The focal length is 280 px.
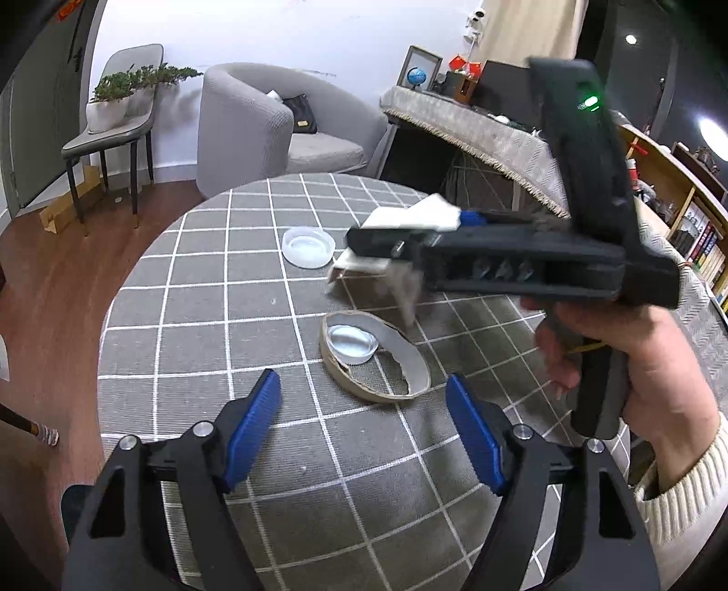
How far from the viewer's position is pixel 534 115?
0.933m

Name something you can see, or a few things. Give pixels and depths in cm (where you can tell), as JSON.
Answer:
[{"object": "checked tablecloth", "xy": [205, 318], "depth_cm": 14.3}, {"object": "clear plastic lid", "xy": [308, 247]}, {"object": "torn brown paper ring", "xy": [416, 372]}, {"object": "small foil cup", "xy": [352, 343], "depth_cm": 15.6}, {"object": "carton", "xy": [412, 215], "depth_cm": 17.2}]

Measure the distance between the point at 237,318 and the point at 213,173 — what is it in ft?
3.197

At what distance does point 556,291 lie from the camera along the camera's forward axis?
7.7 centimetres

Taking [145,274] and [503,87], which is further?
[503,87]

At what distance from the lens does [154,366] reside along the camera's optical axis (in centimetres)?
11.2

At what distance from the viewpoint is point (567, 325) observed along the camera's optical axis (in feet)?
0.341

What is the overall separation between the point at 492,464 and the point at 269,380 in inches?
3.53

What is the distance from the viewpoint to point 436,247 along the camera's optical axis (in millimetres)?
90

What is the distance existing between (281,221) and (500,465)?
0.760 feet

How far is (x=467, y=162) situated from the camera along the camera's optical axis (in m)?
1.469

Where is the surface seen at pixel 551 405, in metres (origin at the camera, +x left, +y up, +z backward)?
(-0.145, -0.080, -0.167)

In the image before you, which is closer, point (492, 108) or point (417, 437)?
point (417, 437)

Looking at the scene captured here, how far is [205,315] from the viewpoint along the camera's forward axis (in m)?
0.144

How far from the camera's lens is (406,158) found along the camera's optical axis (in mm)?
1435

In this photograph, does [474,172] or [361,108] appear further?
[474,172]

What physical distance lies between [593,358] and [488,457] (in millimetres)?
96

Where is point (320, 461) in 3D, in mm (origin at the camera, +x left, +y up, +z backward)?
(19, -72, -109)
